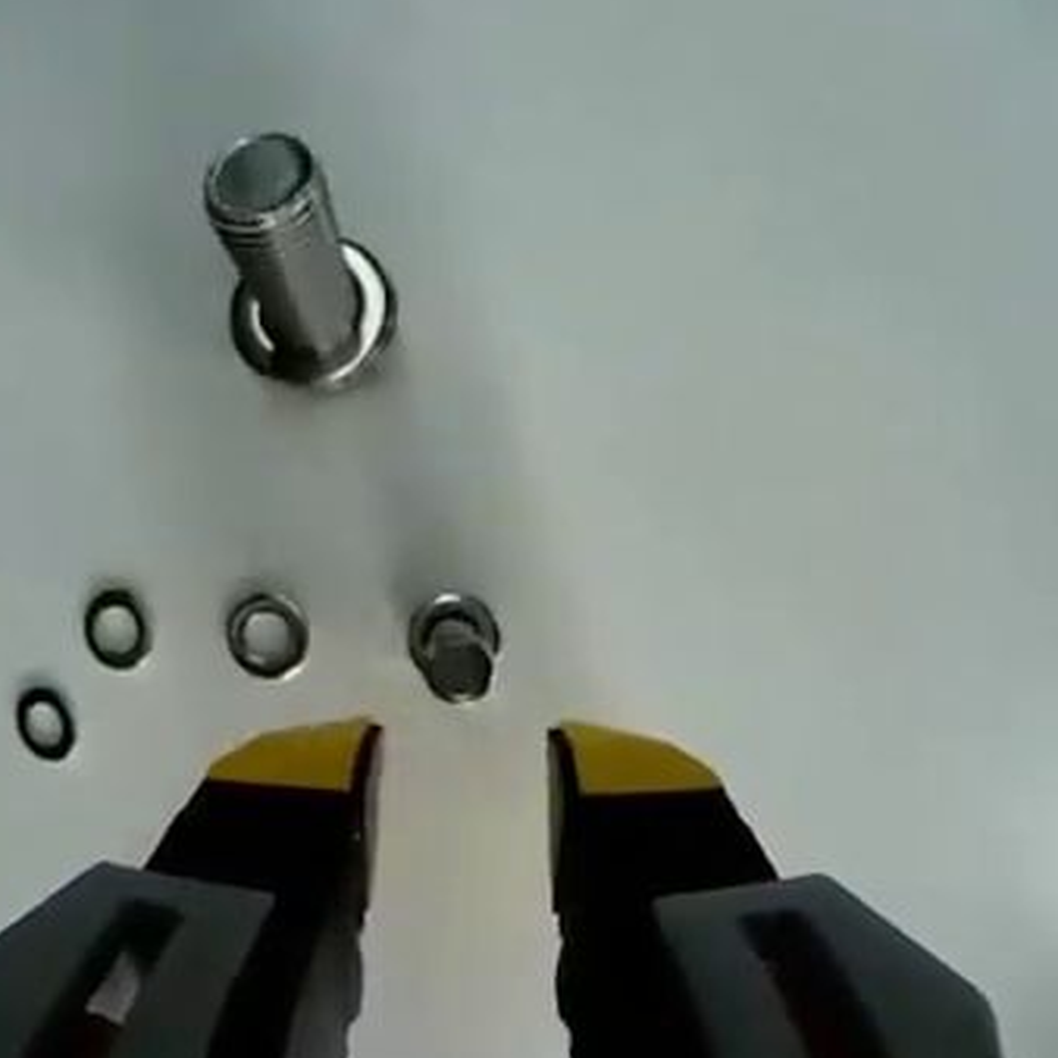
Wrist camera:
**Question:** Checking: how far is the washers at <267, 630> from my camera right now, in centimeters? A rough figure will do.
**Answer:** 14 cm

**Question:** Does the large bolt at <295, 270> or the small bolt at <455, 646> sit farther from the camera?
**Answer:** the small bolt

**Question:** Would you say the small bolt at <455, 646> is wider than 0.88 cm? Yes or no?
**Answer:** yes

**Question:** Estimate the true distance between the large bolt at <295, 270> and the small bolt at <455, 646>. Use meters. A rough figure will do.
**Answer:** 0.08 m

